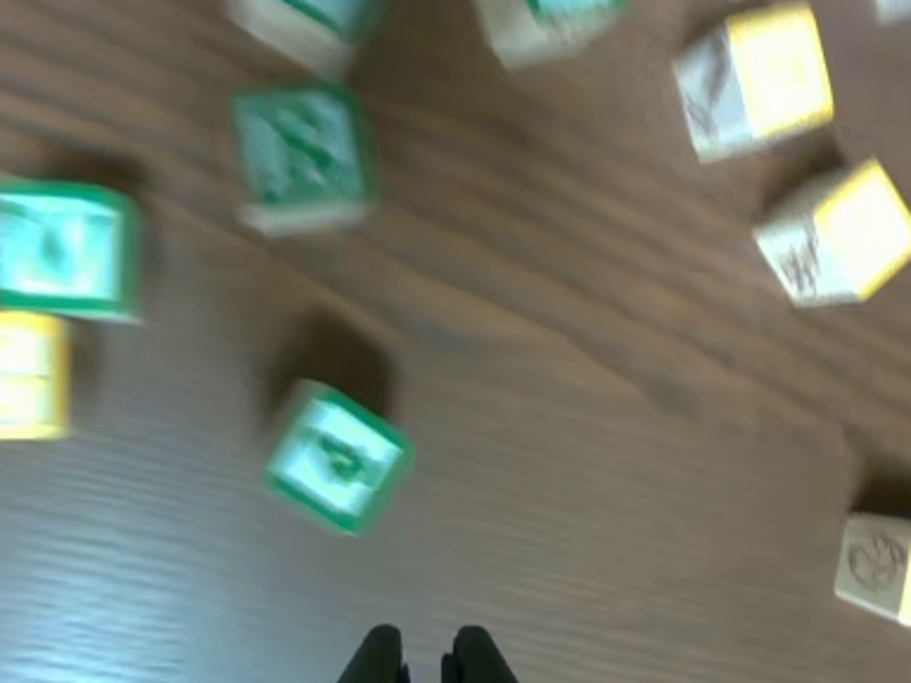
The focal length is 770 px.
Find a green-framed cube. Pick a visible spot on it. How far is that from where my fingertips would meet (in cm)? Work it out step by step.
Where the fingertips would meet: at (412, 669), depth ≈ 9.5 cm
Green-framed cube: at (60, 228), depth ≈ 18.4 cm
Forward = object depth - fingertip depth = 18.4 - 9.5 = 8.9 cm
Right of the fingertips ≈ -8.5 cm
Down from the fingertips ≈ -7.4 cm
Straight-line distance = sqrt(forward^2 + right^2 + down^2) = sqrt(8.9^2 + (-8.5)^2 + (-7.4)^2) = 14.4 cm
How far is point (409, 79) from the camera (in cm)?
23.3
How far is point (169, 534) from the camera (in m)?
0.223
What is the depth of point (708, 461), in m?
0.263
